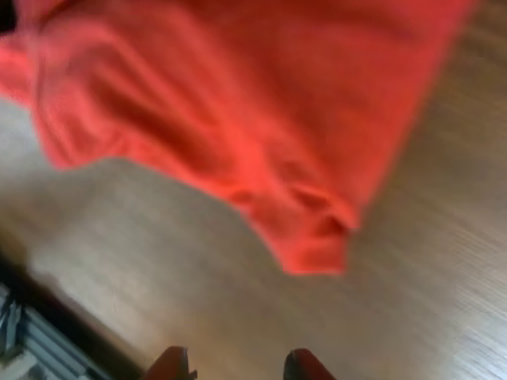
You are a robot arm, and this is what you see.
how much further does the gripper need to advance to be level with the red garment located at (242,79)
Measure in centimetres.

16 cm.

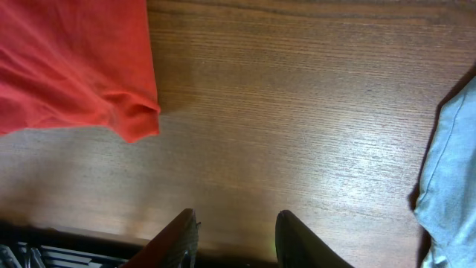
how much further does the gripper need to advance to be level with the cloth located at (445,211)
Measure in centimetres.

11 cm.

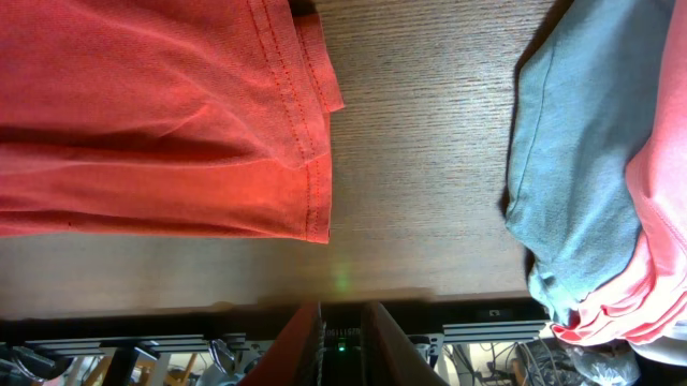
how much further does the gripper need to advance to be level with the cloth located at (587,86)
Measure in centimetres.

9 cm.

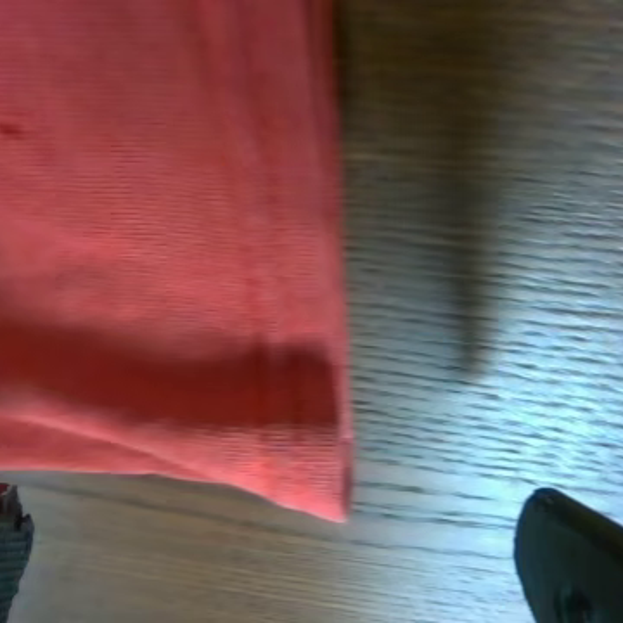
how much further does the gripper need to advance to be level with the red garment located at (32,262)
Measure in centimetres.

3 cm.

